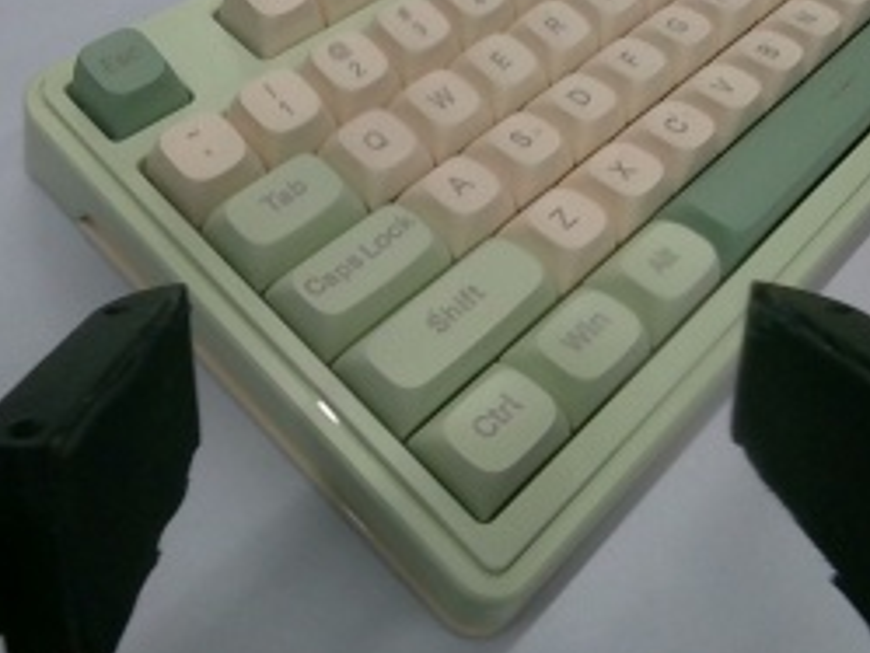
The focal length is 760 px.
How wide is the green Esc key, for grasping purposes?
2 cm

